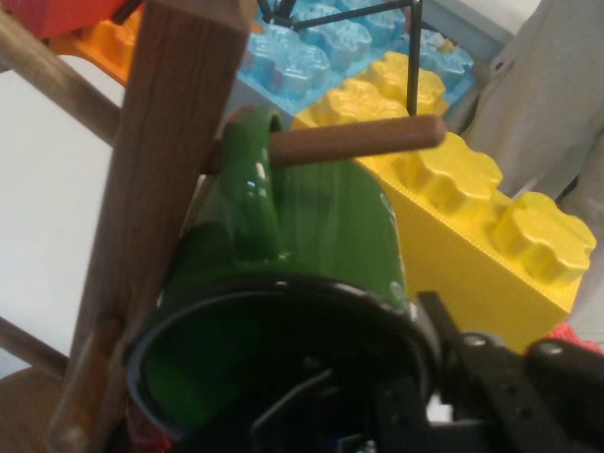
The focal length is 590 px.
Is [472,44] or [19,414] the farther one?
[472,44]

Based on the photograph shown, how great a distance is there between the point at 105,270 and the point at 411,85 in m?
0.794

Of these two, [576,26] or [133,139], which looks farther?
[576,26]

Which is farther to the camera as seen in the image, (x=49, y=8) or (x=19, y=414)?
(x=49, y=8)

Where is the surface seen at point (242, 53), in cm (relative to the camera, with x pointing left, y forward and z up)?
(1.3, 13.6, 3.9)

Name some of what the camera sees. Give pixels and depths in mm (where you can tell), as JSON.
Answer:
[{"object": "wooden mug tree", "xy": [173, 138], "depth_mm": 151}, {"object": "green mug", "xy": [320, 227]}]

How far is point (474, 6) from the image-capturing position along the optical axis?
115.3cm

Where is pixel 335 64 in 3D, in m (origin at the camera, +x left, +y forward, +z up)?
(-0.054, 0.972, 0.264)

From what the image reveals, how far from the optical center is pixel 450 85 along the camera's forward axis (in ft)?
3.538

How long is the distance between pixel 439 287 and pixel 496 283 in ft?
0.267

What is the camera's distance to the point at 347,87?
35.22 inches

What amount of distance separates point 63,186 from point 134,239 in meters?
0.322

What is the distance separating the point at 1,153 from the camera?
0.465 m

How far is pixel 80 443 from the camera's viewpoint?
0.154 metres

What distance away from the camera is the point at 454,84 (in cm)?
108.2

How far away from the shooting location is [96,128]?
0.159m

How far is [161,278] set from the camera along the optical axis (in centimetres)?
19.1

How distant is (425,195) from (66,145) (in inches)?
19.56
